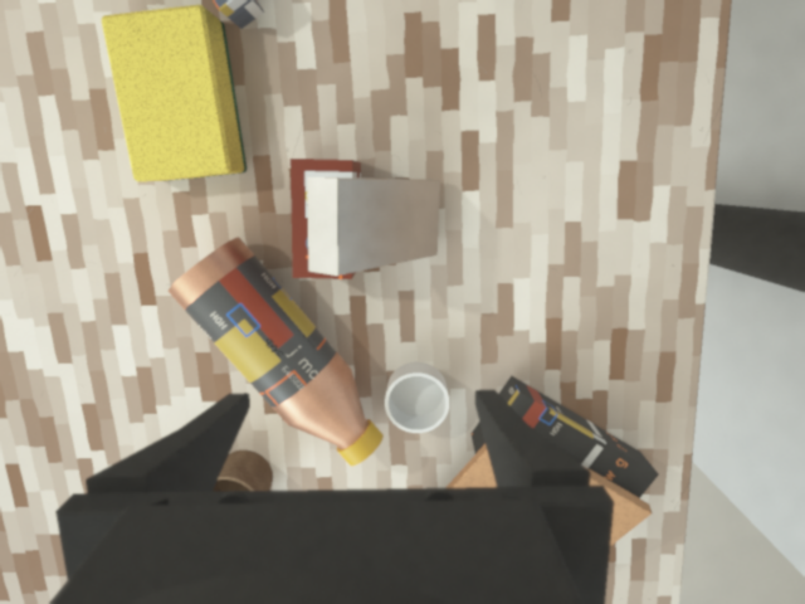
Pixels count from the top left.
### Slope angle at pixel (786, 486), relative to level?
~90°

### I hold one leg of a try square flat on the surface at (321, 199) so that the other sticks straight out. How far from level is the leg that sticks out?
~57°

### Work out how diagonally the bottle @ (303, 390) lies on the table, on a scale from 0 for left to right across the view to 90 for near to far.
~52°

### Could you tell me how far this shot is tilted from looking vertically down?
~13°

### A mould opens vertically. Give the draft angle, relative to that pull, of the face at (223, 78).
~0°

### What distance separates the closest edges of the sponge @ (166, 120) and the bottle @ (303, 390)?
~38 mm

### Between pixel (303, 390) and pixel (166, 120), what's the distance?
~176 mm

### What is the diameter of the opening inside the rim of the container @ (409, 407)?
~39 mm

